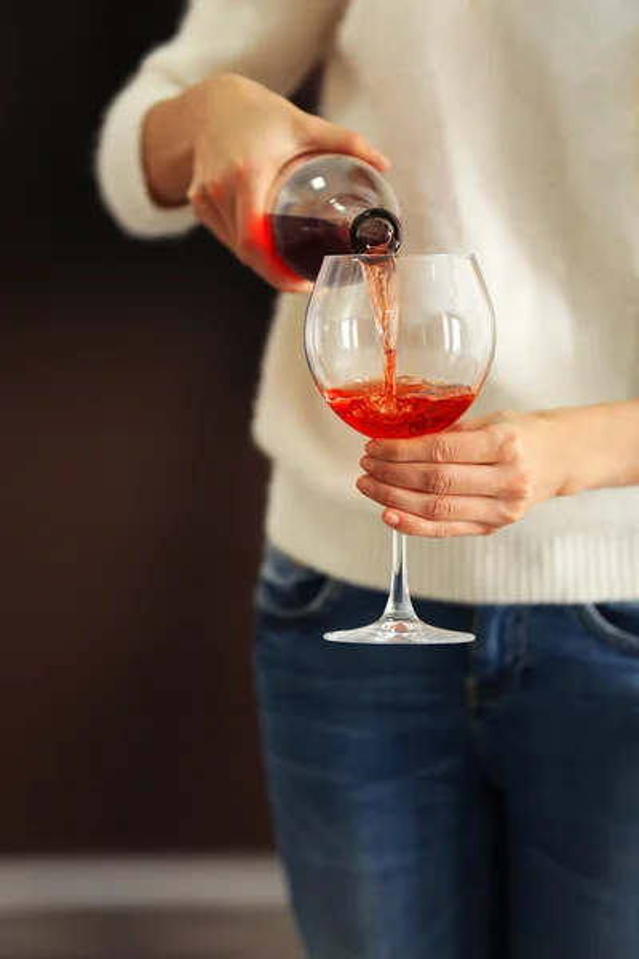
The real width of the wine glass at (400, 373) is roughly 9.4cm.
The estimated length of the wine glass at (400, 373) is 20.8cm.
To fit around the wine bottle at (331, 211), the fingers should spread 7.5cm.
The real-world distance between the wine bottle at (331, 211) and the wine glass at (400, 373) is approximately 12.1cm.
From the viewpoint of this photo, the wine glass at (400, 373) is 98.1cm away.
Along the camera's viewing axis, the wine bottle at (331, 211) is 104.5cm out.
